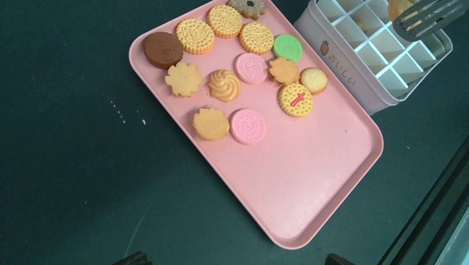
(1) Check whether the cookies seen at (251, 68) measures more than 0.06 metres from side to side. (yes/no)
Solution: No.
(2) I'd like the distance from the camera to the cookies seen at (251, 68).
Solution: 31 centimetres.
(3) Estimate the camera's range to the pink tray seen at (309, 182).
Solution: 30 centimetres.
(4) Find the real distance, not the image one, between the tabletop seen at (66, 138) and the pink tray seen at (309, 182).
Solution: 28 centimetres.
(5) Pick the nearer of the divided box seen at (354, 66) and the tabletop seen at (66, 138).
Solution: The tabletop.
